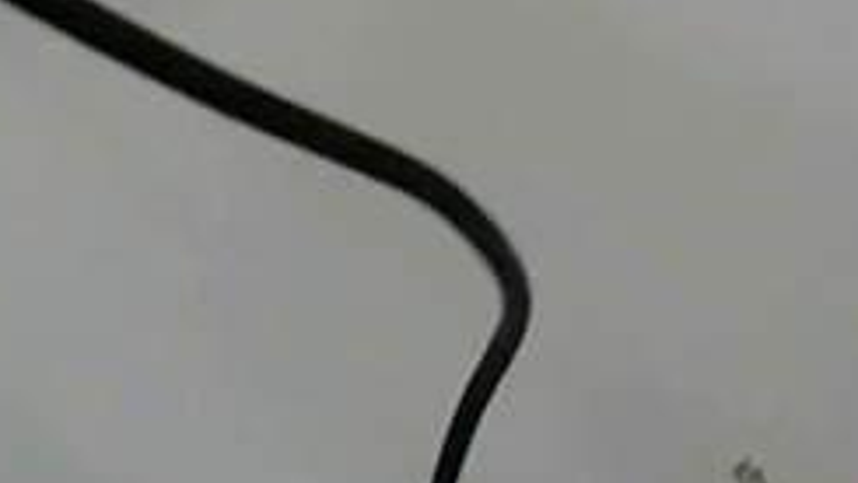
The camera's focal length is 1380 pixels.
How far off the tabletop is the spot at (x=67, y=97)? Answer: 0.0 cm
